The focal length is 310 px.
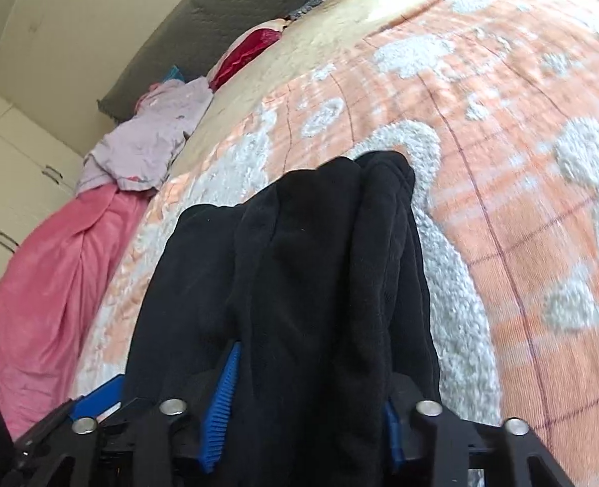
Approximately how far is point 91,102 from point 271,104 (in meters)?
2.445

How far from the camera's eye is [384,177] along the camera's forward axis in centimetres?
13.6

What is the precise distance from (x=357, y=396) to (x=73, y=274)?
780mm

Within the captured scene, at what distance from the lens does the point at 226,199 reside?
14.64 inches

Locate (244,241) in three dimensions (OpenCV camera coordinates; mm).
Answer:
(-27, -1, 149)

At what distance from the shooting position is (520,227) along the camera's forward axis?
0.114 m

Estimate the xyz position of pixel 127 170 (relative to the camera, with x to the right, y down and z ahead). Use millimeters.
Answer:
(-518, -230, 813)

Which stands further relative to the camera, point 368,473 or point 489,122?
point 489,122

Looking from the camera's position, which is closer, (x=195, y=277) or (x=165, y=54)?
(x=195, y=277)

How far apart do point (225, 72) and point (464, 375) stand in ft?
5.127

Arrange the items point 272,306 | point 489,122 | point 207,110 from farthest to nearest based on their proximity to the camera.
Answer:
point 207,110 → point 489,122 → point 272,306

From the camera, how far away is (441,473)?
4.5 cm

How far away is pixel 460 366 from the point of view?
0.100 m

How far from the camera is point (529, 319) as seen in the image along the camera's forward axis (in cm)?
9.0

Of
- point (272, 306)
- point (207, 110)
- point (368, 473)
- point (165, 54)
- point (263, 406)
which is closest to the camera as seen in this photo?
point (368, 473)

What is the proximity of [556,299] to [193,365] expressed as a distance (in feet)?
0.509

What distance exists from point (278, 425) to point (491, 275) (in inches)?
4.10

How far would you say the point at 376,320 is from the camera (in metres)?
0.096

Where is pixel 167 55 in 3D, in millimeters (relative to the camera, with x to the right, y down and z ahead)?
(-857, -1261, 1630)

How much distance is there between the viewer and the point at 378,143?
224mm

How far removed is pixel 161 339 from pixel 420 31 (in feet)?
1.438

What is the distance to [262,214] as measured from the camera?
15.8cm

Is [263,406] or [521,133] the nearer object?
[263,406]
